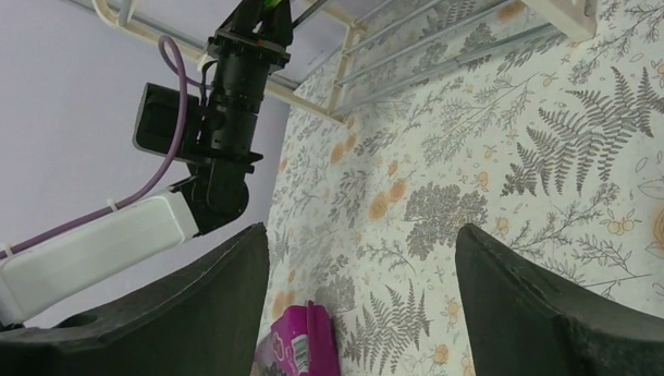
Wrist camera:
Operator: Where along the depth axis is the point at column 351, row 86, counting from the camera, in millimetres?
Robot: 800 mm or so.
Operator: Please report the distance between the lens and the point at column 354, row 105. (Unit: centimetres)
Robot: 75.1 cm or so.
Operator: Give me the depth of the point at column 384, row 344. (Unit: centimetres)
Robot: 51.7 cm.
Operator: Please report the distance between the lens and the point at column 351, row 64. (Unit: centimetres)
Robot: Maybe 83.0 cm.
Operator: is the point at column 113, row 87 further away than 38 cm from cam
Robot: Yep.
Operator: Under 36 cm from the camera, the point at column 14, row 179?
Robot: Nope.
